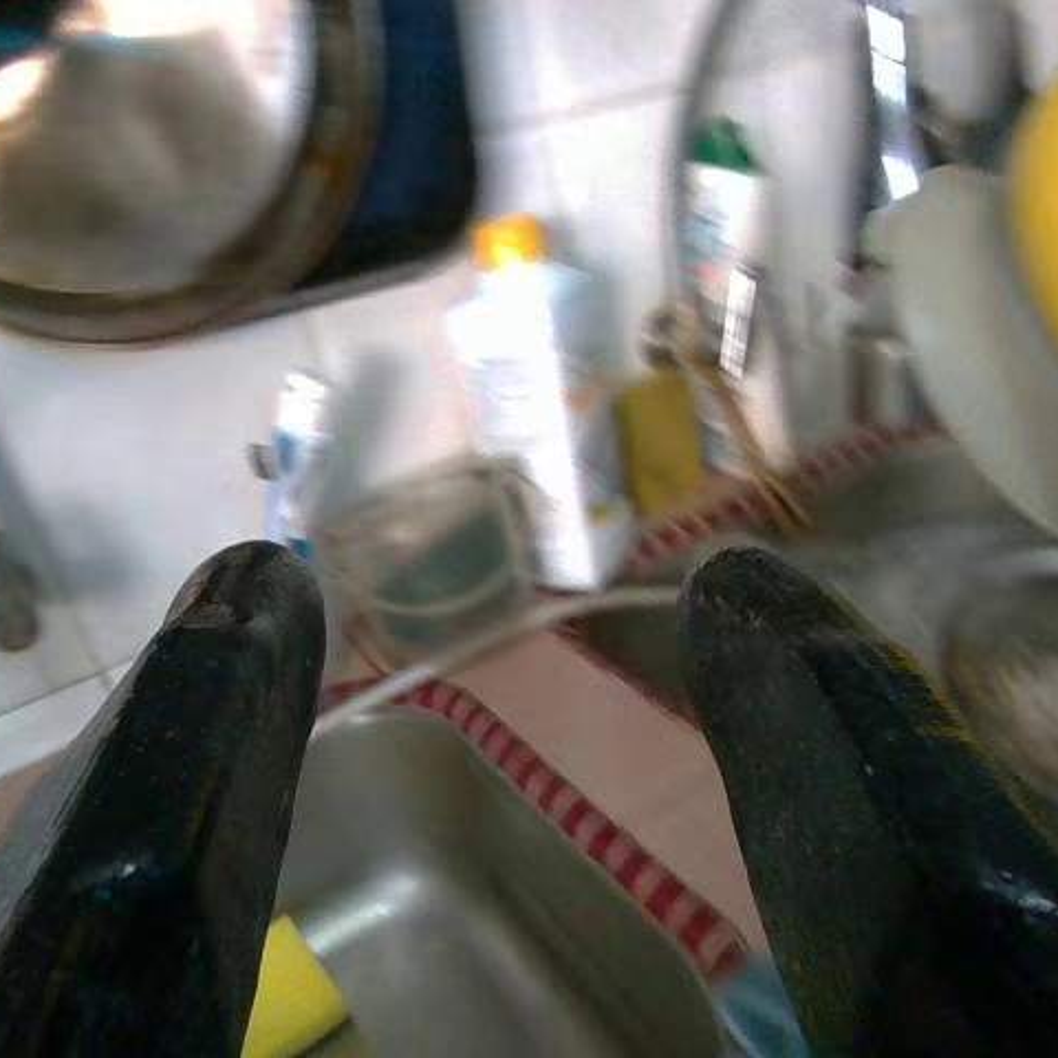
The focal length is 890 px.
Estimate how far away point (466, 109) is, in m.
0.50
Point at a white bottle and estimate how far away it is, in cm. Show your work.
Position in the image: (525, 336)
Edges: (501, 220), (591, 586)
Apparent span = √((591 - 501)² + (586 - 220)²) = 377 px
Physical span ≈ 22.5 cm
Depth = focal length · physical span / apparent span = 890 · 22.5 / 377 = 53.1 cm
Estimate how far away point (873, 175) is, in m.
0.42
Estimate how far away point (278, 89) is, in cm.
40.5
